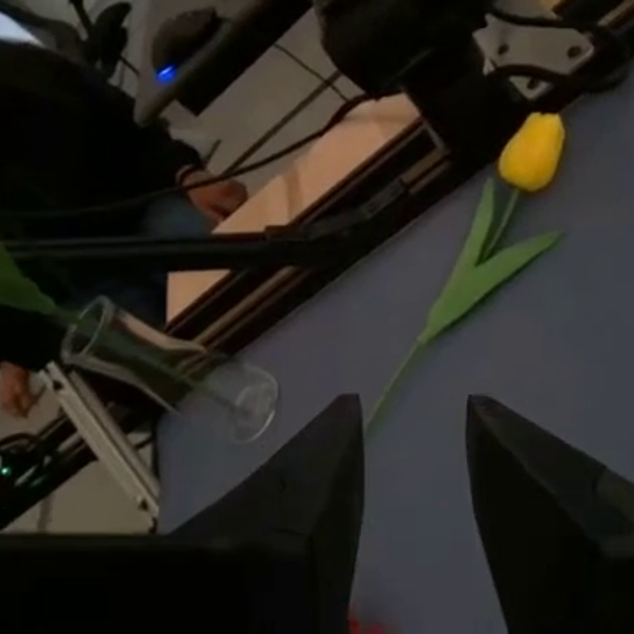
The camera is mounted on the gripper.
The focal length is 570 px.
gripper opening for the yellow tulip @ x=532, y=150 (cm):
3.0
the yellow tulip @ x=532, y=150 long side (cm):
4.5
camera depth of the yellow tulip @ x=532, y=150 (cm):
33.3
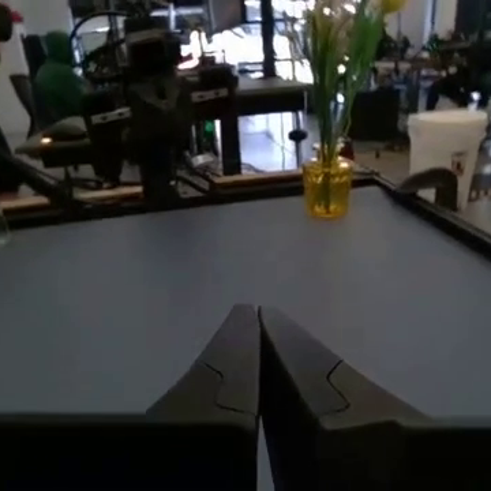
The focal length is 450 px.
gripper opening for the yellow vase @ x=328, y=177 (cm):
6.3
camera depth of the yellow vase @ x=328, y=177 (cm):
62.1
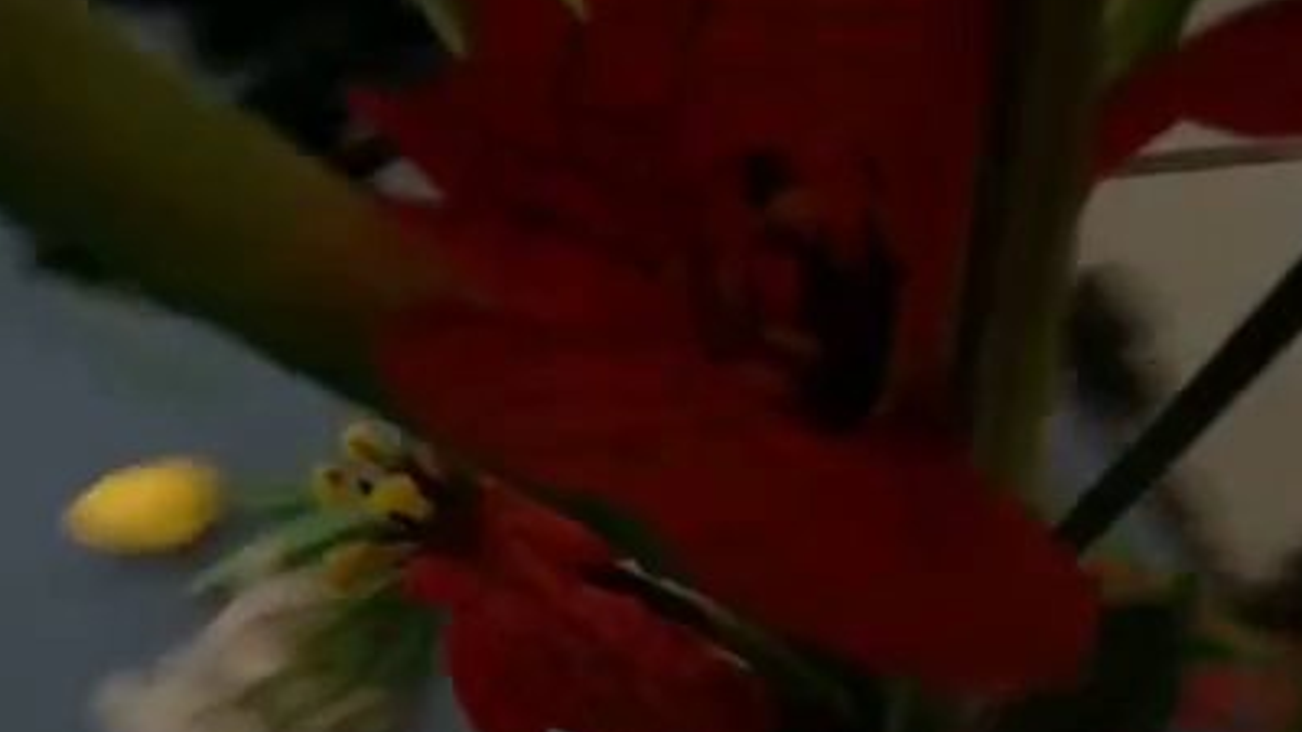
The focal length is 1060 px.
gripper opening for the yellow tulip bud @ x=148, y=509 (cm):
3.4
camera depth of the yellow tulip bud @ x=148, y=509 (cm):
41.1
